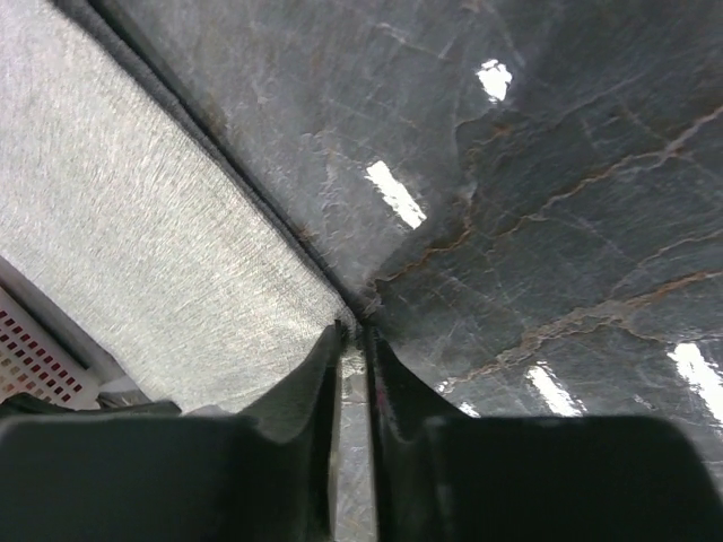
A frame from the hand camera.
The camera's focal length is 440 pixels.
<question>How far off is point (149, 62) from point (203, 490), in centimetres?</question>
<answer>around 13.3 centimetres</answer>
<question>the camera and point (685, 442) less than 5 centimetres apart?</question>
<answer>yes</answer>
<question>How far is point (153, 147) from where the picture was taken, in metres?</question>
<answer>around 0.150 metres</answer>
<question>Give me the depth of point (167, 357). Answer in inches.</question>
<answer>around 10.9 inches</answer>
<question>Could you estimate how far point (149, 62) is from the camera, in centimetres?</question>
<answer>around 12.9 centimetres</answer>
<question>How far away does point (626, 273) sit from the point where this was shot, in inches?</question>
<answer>around 3.5 inches</answer>
